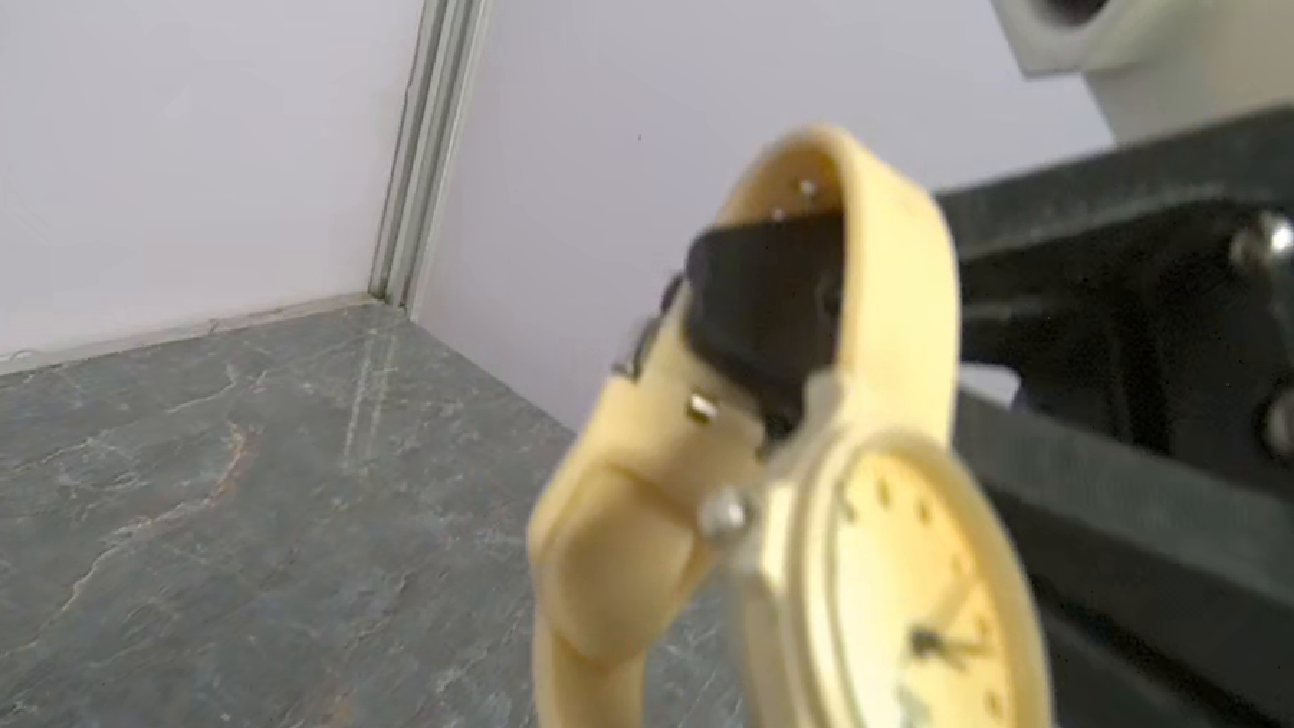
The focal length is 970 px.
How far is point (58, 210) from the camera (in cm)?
60.2
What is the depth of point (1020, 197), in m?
0.108
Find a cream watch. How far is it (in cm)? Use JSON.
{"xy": [853, 531], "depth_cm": 7.5}
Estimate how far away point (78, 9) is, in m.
0.562
